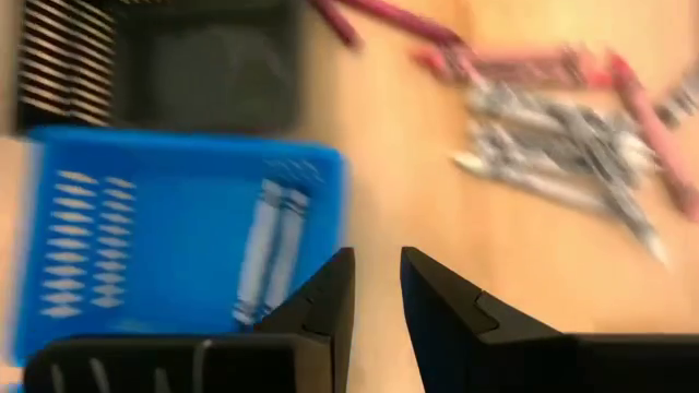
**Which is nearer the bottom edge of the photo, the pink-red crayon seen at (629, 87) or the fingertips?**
The fingertips.

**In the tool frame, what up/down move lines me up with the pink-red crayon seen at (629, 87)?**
Up: 4.5 centimetres.

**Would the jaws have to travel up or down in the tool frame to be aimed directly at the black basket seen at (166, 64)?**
Up.

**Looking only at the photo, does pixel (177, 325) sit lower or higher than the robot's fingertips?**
Lower.

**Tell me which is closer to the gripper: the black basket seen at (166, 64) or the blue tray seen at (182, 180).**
The blue tray.

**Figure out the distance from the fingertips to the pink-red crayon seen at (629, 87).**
17.2 centimetres.

